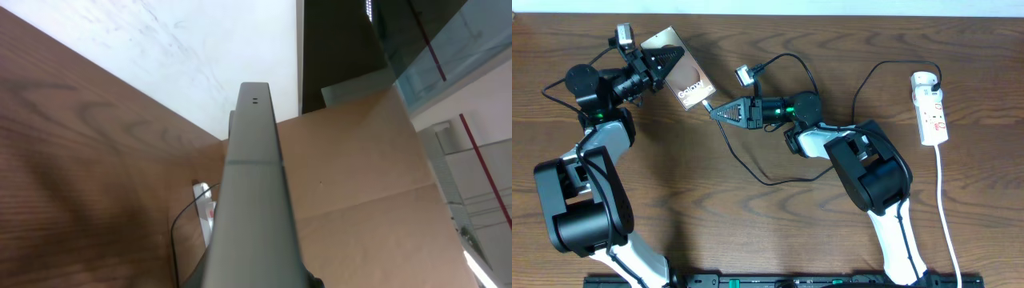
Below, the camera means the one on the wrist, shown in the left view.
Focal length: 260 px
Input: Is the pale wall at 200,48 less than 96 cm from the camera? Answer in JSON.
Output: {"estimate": true}
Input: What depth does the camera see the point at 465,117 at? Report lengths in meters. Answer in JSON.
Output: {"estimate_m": 2.787}
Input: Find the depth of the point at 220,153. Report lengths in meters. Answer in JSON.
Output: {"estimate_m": 1.105}
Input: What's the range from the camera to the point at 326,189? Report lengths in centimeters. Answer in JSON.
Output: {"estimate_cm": 103.5}
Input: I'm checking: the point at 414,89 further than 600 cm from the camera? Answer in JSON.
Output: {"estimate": false}
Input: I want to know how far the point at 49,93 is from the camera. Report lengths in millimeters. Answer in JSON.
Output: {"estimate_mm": 331}
